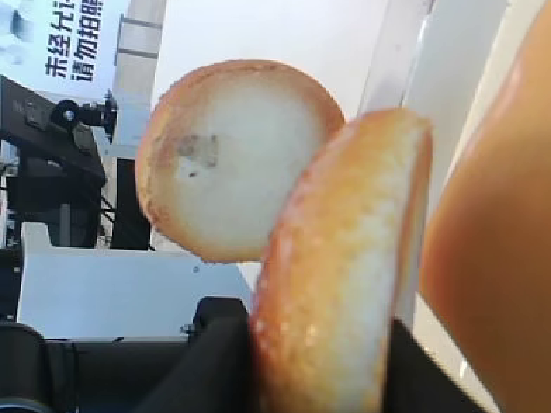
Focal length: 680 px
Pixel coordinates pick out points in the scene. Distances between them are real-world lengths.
direct distance the spot at pixel [75, 23]–the spot at pixel [242, 238] ... 2514 millimetres
straight-line distance the spot at pixel [541, 188] to the spot at pixel [0, 219] ... 3875 millimetres
the spot at pixel [0, 219]/the spot at pixel [541, 188] farther from lens ... The spot at pixel [0, 219]
